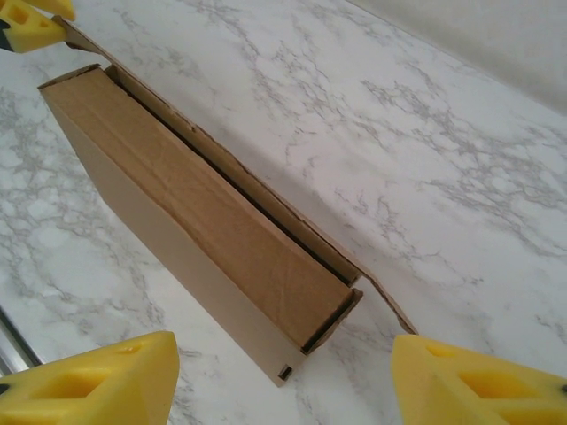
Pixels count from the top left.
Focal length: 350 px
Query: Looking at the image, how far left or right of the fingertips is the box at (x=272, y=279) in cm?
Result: left 0.8
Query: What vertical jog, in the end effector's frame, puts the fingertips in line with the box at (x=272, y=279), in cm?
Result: down 4.8
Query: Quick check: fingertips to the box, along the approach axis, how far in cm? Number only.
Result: 10.2
